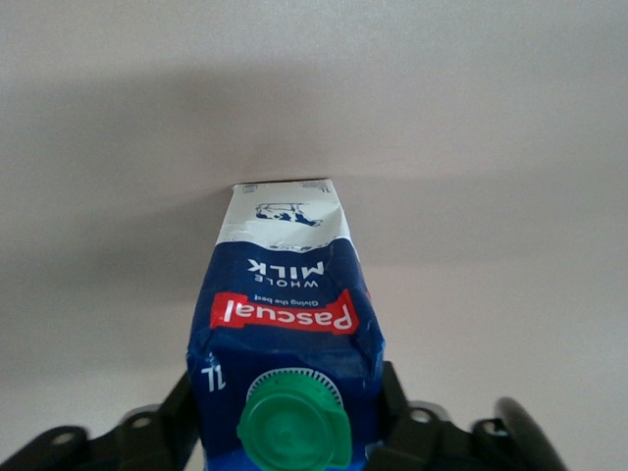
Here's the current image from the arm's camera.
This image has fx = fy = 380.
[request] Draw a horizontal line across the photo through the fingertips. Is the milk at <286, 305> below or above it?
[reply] In the photo, the milk at <286, 305> is above the fingertips.
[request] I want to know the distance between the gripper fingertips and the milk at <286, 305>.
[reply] Around 3.6 cm, I'd say.
